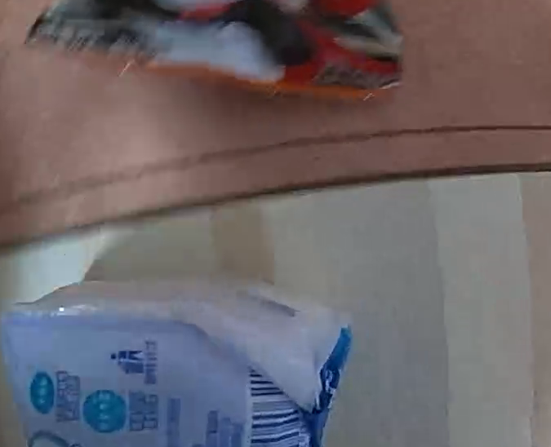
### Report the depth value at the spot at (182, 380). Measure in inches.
Roughly 3.1 in

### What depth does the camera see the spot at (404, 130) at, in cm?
Roughly 11.9 cm

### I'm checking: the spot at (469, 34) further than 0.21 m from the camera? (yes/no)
No

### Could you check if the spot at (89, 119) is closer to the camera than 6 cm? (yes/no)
No

